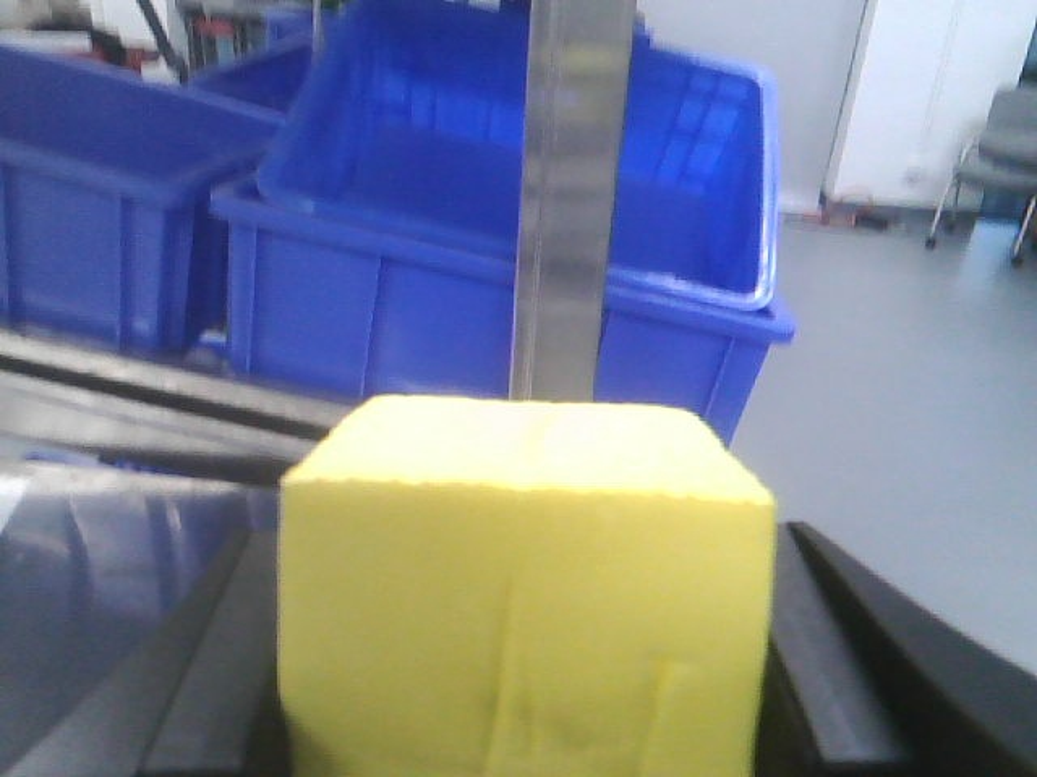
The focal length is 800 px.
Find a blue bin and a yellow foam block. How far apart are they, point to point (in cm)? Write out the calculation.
Blue bin: pixel (114, 250), depth ≈ 63.5 cm
Yellow foam block: pixel (527, 586), depth ≈ 7.9 cm
Offset in the image plane ≈ 34.0 cm
Depth offset = 63.5 − 7.9 = 55.6 cm
Distance = √(offset in the image plane² + depth offset²) = √(34.0² + 55.6²) = 65.2 cm
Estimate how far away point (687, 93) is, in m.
0.839
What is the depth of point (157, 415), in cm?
63.3
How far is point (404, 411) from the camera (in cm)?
9.9
